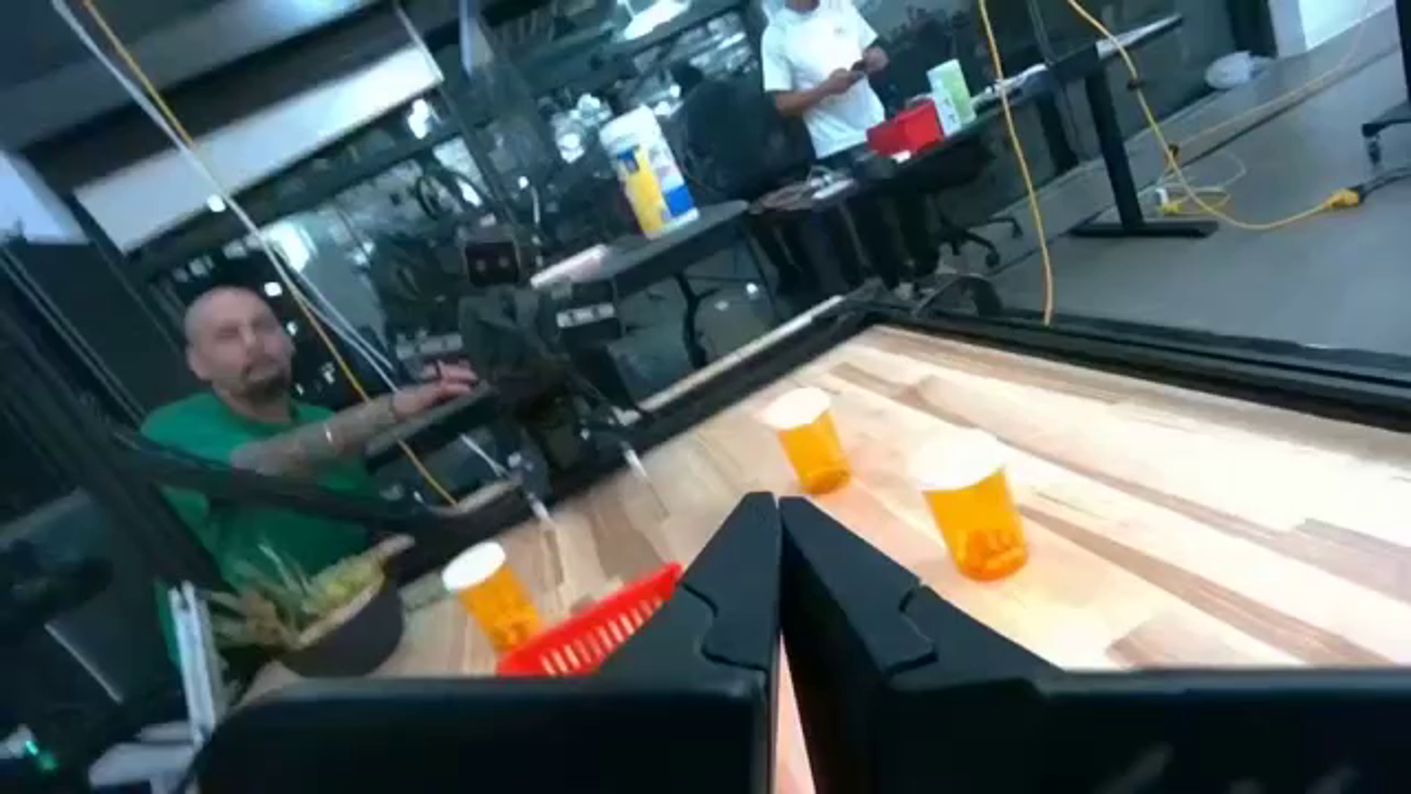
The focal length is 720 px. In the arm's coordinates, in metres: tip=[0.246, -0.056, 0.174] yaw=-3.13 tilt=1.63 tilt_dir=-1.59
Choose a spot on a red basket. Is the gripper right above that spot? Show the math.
Red basket: at (569, 649)
Going straight down, the gripper lands: below the image
Offset right in the image ≈ -0.170 m
Offset up in the image ≈ 0.236 m
Image right, in the arm's axes = (cos(yaw), sin(yaw)) = (cos(-3.13), sin(-3.13)) = (-1.000, -0.012)
Image up, in the arm's axes = (-sin(yaw), cos(yaw)) = (0.012, -1.000)
Move = offset right × image right + offset up × image up = -0.170 × (-1.000, -0.012) + 0.236 × (0.012, -1.000) = (0.173, -0.234) m
Target = tip + move = (0.246, -0.056) + (0.173, -0.234) = (0.419, -0.290) m
Length of the move = √(0.173² + (-0.234)²) = 0.291 m
Lined up (within 0.02 m)? 0.291 ≥ 0.02, so no
